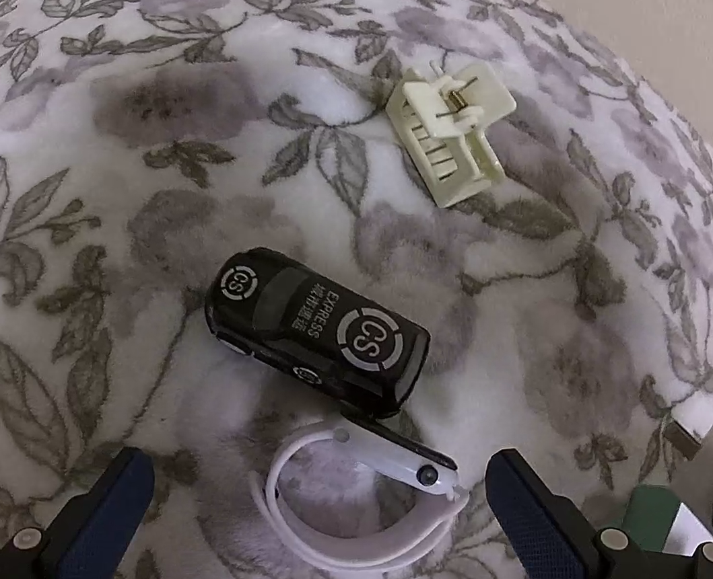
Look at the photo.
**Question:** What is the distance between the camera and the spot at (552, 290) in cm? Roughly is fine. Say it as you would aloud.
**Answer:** sixteen centimetres

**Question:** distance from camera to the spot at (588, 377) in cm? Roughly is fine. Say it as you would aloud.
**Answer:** sixteen centimetres

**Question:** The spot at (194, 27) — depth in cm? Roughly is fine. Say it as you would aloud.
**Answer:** eighteen centimetres

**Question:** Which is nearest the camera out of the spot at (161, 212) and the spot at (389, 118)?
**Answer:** the spot at (161, 212)

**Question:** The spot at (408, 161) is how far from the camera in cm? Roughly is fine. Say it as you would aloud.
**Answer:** seventeen centimetres

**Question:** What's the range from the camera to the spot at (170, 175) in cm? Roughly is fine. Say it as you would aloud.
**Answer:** fifteen centimetres

